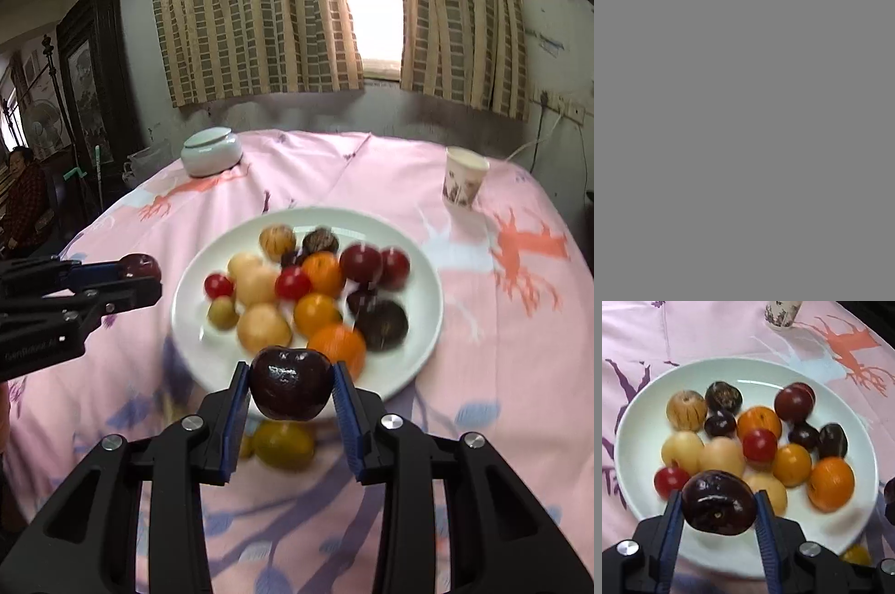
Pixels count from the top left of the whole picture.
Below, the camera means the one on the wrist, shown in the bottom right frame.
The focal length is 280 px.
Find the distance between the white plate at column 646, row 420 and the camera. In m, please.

0.271

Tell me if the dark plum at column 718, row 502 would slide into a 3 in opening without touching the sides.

Yes

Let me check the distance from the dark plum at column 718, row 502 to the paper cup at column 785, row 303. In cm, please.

41.5

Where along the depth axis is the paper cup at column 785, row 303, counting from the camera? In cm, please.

42.6

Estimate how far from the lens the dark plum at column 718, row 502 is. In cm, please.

10.7

